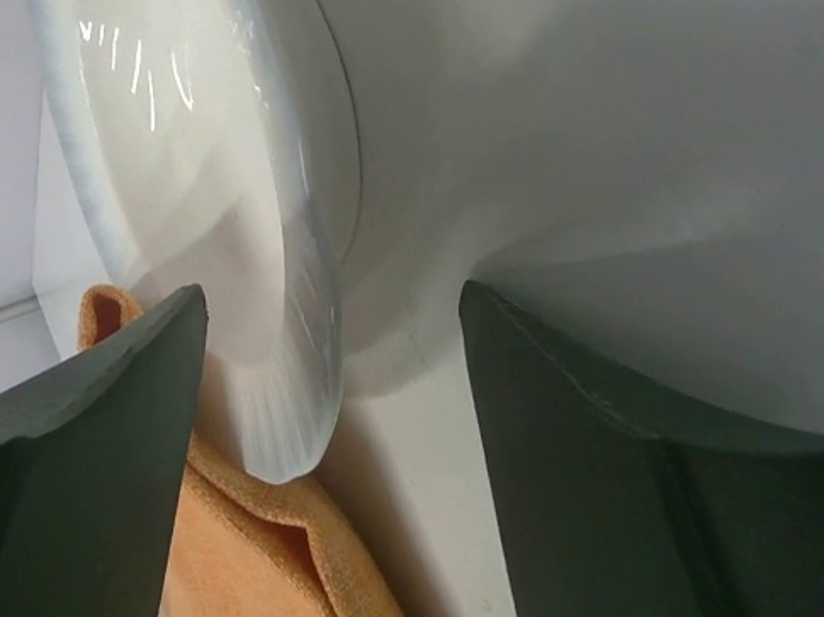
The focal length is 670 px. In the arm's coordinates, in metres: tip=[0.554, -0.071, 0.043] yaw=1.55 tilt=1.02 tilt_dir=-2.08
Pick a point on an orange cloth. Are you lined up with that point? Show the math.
Orange cloth: pixel (260, 551)
Going straight down, the gripper lands at: (334, 297)
Offset right in the image ≈ -0.018 m
Offset up in the image ≈ -0.094 m
Image right, in the arm's axes = (cos(yaw), sin(yaw)) = (cos(1.55), sin(1.55)) = (0.021, 1.000)
Image up, in the arm's axes = (-sin(yaw), cos(yaw)) = (-1.000, 0.021)
Move = offset right * image right + offset up * image up = -0.018 * (0.021, 1.000) + (-0.094) * (-1.000, 0.021) = (0.094, -0.020) m
Target = tip + move = (0.554, -0.071) + (0.094, -0.020) = (0.648, -0.091) m
Length of the move = sqrt(0.094^2 + (-0.020)^2) = 0.096 m
Lined up (within 0.02 m)? 0.096 >= 0.02, so no
